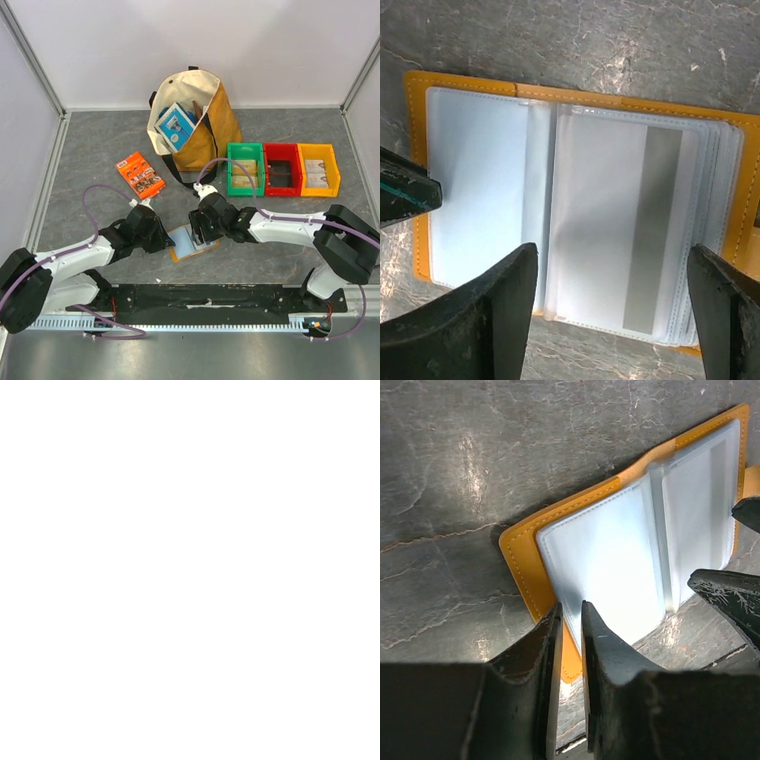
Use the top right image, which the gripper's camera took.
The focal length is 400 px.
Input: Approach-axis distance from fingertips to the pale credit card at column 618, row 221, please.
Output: Approximately 16 millimeters.
